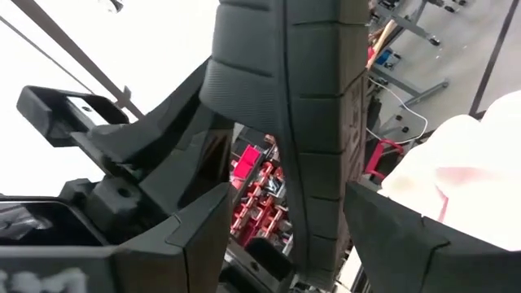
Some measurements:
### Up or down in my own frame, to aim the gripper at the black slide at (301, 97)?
Up.

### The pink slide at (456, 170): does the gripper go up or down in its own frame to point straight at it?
Down.

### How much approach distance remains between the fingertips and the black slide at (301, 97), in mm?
6mm.

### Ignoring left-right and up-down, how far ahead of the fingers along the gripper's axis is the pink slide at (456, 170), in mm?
140mm.

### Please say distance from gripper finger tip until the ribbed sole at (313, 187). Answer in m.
0.019m.

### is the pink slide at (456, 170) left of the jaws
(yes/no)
No.

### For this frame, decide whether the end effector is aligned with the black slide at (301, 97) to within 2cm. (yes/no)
No.

